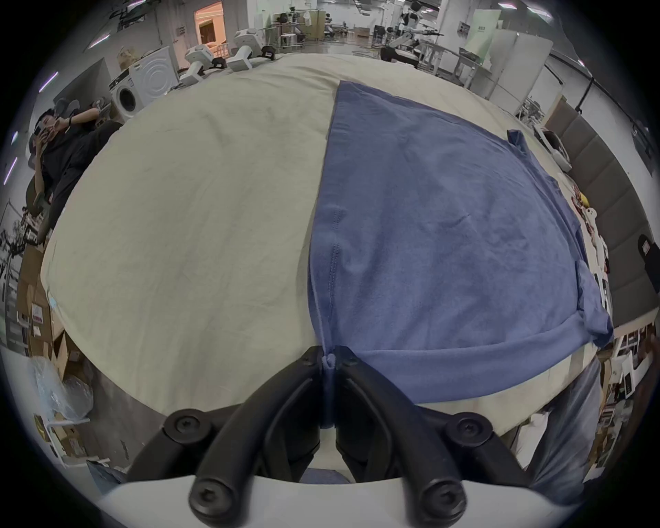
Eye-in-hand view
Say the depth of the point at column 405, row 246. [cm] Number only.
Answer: 15.5
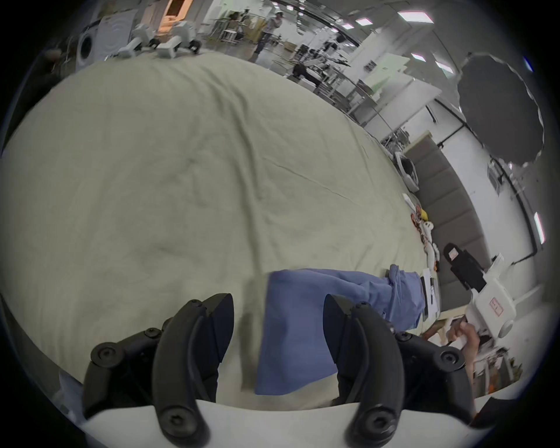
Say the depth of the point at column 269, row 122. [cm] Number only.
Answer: 32.4
